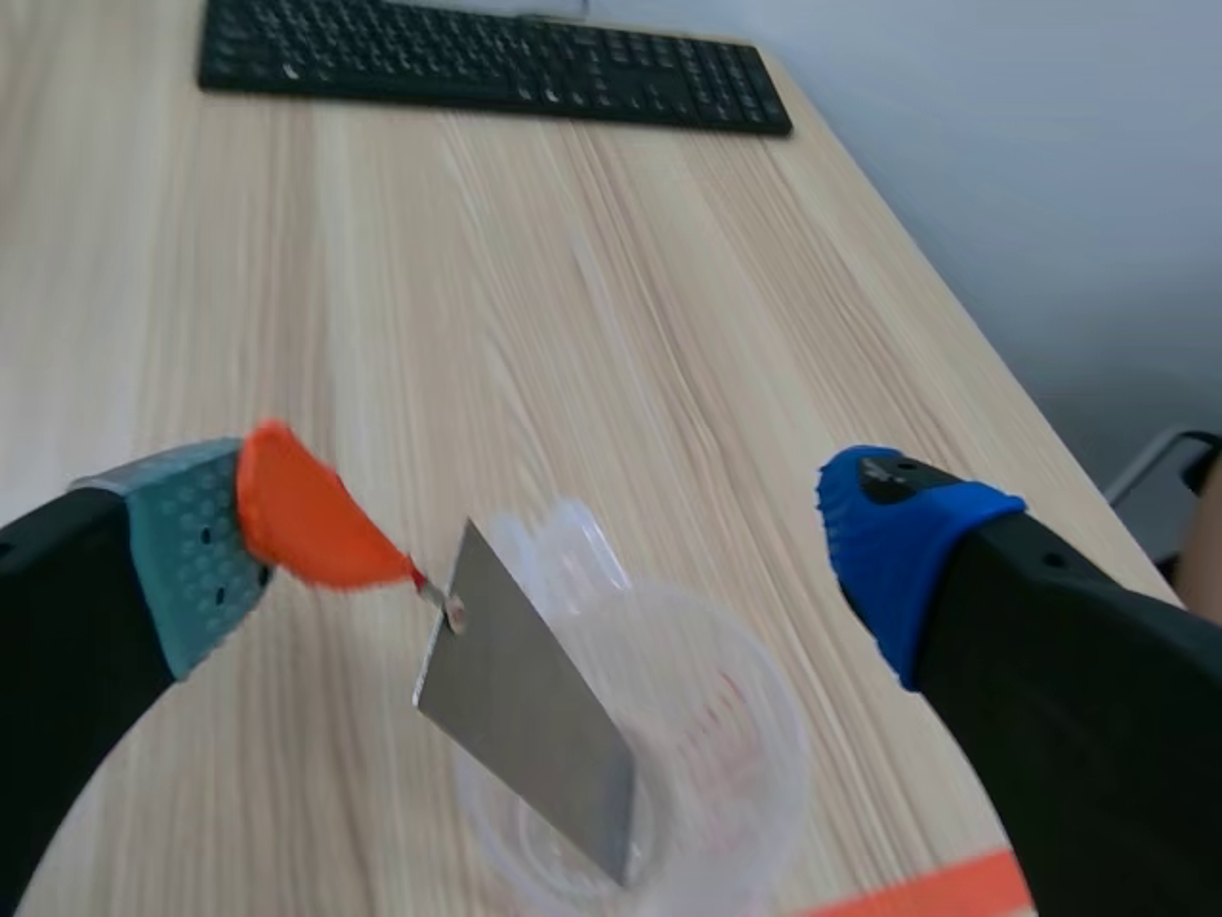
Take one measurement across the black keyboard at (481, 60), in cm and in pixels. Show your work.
Real size ≈ 40.7 cm
Endpoints: (201, 37), (772, 84)
Size in pixels = √((772 − 201)² + (84 − 37)²) = 573 px
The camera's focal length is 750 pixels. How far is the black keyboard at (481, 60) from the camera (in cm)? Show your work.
Depth = focal length × real size / size in pixels = 750 × 40.7 / 573 = 53.3 cm
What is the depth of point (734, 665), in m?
0.223
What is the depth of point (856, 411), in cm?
41.2
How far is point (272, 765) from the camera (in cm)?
24.8
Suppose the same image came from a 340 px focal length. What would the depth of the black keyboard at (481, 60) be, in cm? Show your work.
Depth = focal length × real size / size in pixels = 340 × 40.7 / 573 = 24.2 cm
